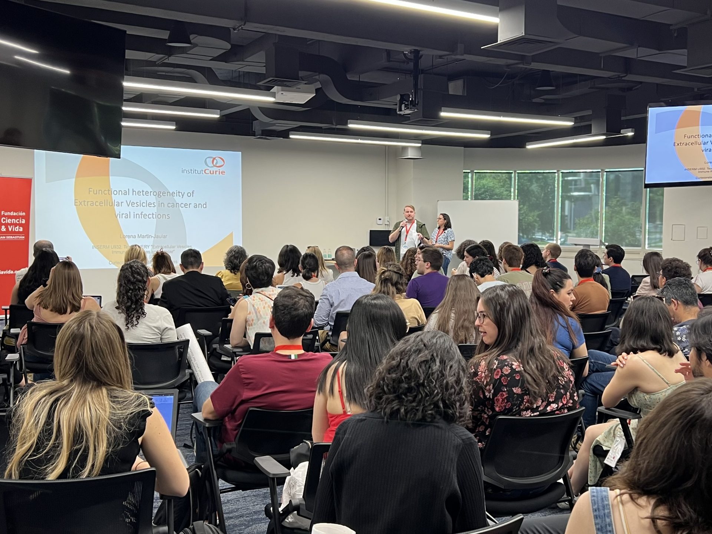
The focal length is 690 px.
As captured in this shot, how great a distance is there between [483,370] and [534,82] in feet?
27.3

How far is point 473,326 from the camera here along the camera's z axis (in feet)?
13.8

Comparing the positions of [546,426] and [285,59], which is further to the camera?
[285,59]

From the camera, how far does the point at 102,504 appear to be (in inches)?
75.2

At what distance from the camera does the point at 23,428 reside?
6.59ft

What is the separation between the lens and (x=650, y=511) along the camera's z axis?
135cm

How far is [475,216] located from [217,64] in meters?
6.70

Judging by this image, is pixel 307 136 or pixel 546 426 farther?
pixel 307 136

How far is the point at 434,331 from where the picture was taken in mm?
1936

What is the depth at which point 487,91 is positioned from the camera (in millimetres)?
10069

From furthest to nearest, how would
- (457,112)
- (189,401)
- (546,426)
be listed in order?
(457,112), (189,401), (546,426)

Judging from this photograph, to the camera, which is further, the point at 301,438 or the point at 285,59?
the point at 285,59

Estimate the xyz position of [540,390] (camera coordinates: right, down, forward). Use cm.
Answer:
(72, 48, 266)

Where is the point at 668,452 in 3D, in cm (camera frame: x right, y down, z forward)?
(62, 37, 134)

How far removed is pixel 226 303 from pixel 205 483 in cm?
323

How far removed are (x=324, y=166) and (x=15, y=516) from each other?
474 inches

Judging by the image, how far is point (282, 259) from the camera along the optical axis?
261 inches

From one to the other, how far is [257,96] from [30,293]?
11.2ft

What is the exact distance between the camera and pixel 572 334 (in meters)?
4.03

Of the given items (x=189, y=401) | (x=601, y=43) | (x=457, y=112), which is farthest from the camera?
(x=457, y=112)

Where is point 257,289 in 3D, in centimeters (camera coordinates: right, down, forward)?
(-71, 16, 507)

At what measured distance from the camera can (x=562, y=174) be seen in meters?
14.2

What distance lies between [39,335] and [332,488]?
3593 millimetres
